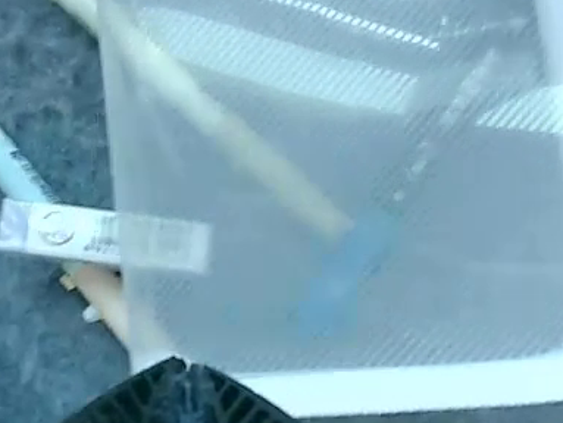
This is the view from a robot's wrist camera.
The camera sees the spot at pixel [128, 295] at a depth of 18.5 cm.
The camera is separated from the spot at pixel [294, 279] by 18.3 cm.
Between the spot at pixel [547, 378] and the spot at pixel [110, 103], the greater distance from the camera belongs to the spot at pixel [110, 103].
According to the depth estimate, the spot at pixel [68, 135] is 20.8 cm from the camera.
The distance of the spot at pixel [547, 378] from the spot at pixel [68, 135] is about 15.3 cm.
